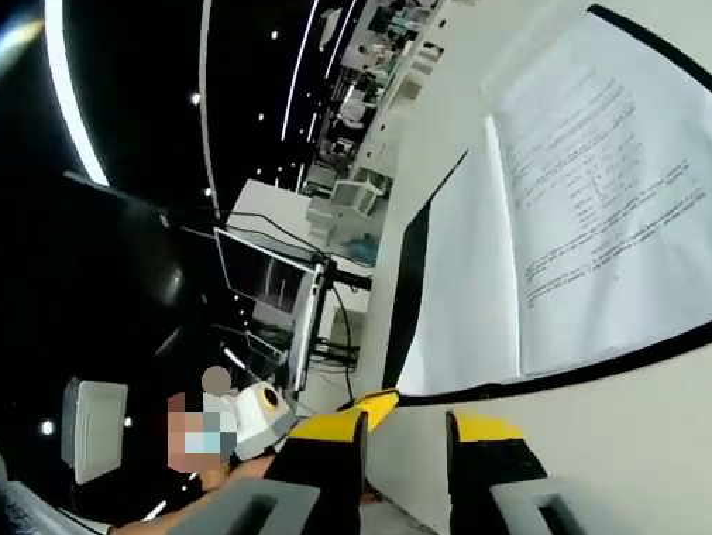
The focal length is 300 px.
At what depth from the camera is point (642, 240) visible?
0.09m

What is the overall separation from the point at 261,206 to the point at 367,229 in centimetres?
190.0

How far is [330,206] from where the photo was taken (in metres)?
3.69

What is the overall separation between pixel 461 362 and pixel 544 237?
12.8 centimetres

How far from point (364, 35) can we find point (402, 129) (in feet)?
11.01

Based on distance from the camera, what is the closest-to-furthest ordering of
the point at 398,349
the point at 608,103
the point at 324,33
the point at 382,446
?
1. the point at 608,103
2. the point at 382,446
3. the point at 398,349
4. the point at 324,33

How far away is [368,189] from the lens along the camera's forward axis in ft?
10.61

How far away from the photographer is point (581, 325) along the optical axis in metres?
0.12

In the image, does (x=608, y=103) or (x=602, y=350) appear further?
(x=608, y=103)

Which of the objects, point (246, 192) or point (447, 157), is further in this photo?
point (246, 192)

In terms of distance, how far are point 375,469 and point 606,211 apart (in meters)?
0.40

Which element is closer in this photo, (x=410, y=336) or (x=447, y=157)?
(x=410, y=336)

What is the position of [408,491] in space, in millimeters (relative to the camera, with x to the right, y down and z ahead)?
(47, 237, 247)

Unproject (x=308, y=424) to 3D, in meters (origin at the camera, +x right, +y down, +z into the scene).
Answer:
(-0.019, 0.056, 0.096)

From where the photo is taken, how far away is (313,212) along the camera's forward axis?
3.95 metres

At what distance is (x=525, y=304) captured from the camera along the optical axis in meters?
0.18

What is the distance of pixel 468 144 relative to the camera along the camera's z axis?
1.246 feet

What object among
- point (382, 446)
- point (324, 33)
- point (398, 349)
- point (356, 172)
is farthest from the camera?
point (324, 33)

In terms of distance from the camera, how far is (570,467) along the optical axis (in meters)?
0.10

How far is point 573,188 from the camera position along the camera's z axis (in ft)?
0.50

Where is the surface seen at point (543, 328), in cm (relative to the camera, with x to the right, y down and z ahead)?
(11.3, 3.6, 15.3)

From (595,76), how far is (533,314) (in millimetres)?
196

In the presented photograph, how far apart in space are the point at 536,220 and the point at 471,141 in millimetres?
242
